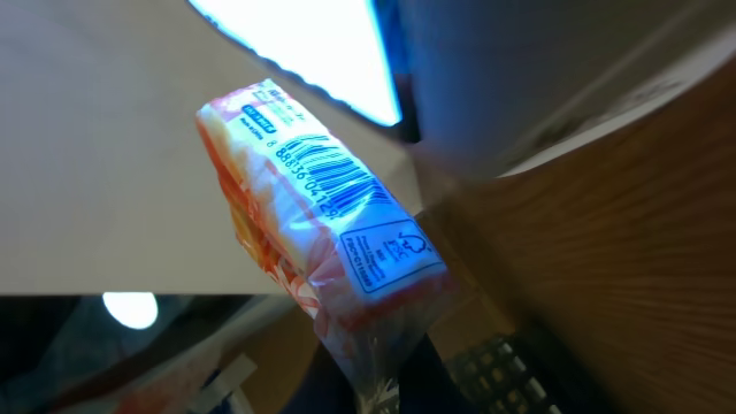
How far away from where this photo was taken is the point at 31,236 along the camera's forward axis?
0.815 feet

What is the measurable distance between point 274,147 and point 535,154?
145 millimetres

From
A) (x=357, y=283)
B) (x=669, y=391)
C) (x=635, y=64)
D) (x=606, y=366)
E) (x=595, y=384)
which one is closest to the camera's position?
(x=357, y=283)

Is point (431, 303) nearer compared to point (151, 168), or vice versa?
point (431, 303)

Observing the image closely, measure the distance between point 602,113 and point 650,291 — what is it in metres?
0.096

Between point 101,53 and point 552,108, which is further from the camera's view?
point 101,53

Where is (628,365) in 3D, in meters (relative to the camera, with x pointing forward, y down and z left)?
(0.252, 0.109, -0.180)

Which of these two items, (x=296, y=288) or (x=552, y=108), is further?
(x=552, y=108)

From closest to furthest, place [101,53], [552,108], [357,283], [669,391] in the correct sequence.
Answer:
[357,283], [552,108], [101,53], [669,391]

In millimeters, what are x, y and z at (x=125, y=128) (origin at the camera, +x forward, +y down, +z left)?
(216, -45, 140)

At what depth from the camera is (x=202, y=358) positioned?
891 mm

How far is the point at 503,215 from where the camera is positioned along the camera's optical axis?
0.299 meters

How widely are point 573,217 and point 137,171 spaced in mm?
269

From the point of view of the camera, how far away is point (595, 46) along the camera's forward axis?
4.22 inches

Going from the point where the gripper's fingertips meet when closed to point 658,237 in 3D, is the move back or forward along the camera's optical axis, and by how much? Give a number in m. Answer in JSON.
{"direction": "forward", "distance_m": 0.042}

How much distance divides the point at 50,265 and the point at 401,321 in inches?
13.08

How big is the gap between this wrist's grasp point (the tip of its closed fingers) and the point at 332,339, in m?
0.030

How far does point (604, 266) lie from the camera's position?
0.626ft

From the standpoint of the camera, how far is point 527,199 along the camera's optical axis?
229 millimetres

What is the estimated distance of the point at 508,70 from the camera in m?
0.157

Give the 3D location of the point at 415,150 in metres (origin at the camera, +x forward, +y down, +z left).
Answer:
(0.452, -0.067, -0.062)

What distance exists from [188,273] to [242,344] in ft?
1.734

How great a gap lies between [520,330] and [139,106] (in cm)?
46.0

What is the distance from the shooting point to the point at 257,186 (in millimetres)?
78

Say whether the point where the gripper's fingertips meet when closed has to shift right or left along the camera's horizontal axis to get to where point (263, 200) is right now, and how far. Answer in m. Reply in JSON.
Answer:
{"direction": "left", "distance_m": 0.020}

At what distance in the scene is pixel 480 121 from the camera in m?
0.219

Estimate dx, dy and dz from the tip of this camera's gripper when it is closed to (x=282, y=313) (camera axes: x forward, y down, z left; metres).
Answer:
(0.796, 0.223, 0.197)
